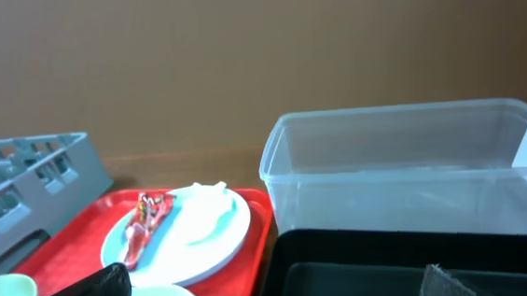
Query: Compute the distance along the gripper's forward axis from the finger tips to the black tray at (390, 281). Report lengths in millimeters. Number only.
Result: 149
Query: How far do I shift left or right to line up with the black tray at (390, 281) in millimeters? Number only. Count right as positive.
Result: 111
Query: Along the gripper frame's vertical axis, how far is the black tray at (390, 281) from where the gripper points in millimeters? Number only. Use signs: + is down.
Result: 151
